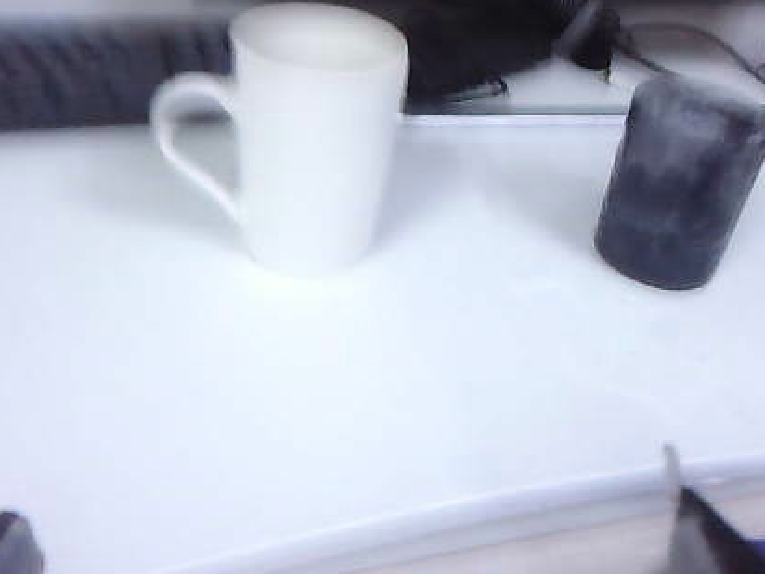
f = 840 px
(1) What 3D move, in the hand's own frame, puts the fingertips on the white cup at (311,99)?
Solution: left: 47 mm, down: 70 mm, forward: 289 mm
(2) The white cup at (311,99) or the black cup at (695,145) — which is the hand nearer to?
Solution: the white cup
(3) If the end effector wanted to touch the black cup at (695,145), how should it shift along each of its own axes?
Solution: right: 142 mm, down: 110 mm, forward: 324 mm
